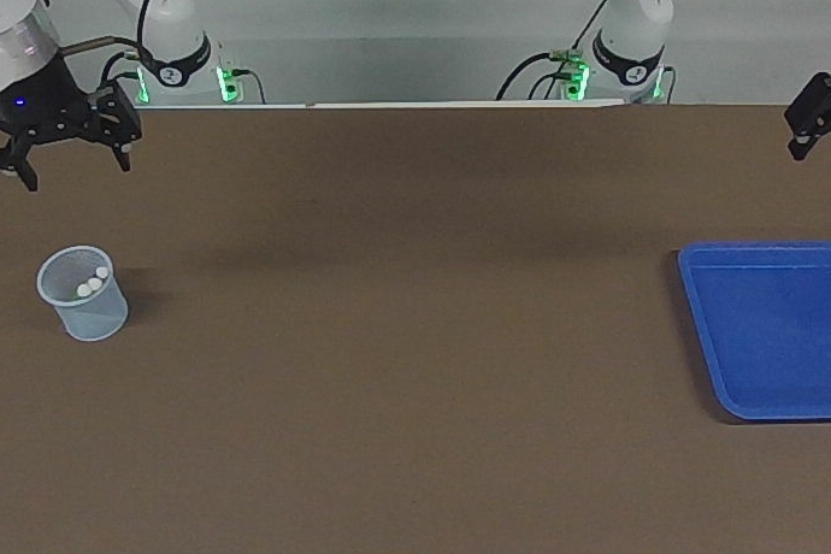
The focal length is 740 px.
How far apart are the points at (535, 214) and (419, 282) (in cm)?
21.6
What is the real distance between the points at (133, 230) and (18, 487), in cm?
38.1
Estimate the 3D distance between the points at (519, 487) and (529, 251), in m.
0.348
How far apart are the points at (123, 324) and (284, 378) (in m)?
0.234
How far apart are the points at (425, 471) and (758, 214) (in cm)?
64.7
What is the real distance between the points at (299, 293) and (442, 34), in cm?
109.6
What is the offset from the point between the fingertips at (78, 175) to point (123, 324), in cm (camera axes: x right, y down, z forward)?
-4.4, 17.7, 23.3
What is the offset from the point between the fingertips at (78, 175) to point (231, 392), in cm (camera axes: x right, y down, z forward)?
11.3, 25.8, 18.5
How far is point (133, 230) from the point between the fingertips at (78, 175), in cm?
33.9
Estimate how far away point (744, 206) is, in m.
1.133
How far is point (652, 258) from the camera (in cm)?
107.4
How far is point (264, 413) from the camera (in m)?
0.927
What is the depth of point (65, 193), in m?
1.129
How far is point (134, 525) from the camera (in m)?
0.846
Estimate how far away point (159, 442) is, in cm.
90.2
